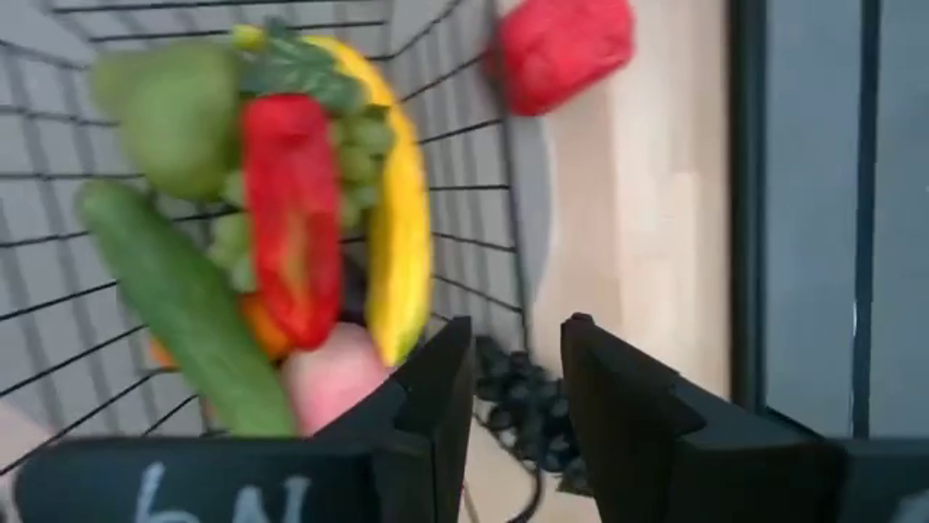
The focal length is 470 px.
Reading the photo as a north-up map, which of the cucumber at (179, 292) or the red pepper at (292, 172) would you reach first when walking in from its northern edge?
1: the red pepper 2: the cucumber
1: the red pepper
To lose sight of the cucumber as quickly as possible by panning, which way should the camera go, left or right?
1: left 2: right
2: right
